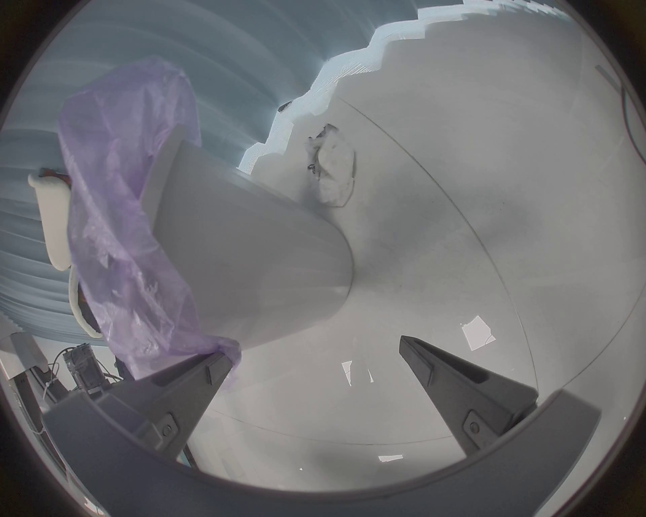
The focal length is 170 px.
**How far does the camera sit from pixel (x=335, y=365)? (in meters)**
roughly 0.238 m

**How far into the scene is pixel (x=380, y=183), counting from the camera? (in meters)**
roughly 0.241 m

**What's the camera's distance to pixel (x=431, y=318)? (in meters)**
roughly 0.172 m

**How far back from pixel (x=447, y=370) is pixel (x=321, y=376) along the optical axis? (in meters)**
roughly 0.198 m

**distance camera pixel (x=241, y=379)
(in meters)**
roughly 0.398 m

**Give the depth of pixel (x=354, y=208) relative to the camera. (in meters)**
roughly 0.262 m

